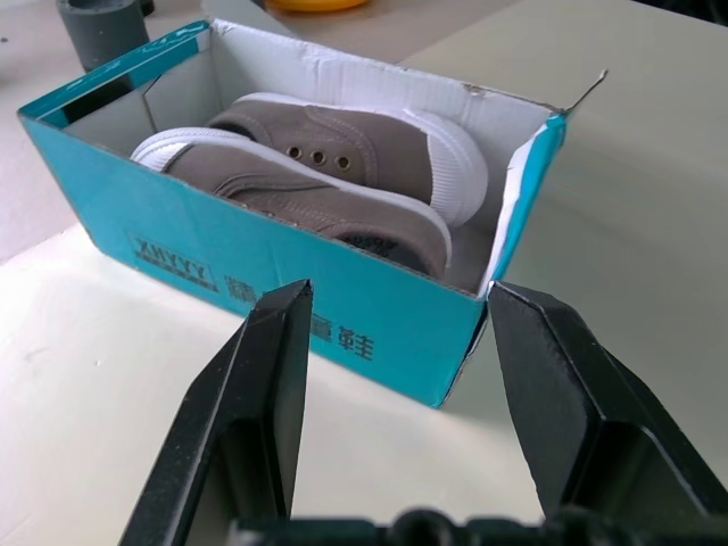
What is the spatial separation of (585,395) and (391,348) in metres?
0.117

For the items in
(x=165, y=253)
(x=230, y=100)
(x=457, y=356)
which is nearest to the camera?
(x=457, y=356)

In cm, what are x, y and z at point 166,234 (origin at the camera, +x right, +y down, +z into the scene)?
(-8.7, -1.7, 19.9)

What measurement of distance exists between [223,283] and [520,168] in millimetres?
138

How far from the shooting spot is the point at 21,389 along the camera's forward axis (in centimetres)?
19.3

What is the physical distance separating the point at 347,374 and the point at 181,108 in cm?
17.9

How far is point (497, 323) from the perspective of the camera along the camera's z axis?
99 mm

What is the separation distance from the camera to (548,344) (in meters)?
0.073

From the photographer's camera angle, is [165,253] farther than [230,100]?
No

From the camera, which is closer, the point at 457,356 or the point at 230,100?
the point at 457,356

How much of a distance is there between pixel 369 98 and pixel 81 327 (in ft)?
0.609

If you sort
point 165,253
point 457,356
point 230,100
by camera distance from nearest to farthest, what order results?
point 457,356, point 165,253, point 230,100

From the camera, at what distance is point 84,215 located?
223 millimetres

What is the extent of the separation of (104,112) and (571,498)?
0.816 feet

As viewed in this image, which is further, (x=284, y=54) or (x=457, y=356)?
(x=284, y=54)

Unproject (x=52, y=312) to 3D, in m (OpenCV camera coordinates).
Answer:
(-0.153, 0.019, 0.219)

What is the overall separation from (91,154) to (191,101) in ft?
0.307

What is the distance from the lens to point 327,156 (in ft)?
0.713

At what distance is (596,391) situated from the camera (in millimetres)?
63

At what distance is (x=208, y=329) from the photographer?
21.6cm

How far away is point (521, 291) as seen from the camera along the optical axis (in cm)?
8.9

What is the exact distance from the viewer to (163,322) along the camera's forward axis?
0.218 metres

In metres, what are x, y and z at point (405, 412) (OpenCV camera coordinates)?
(0.018, 0.060, 0.192)
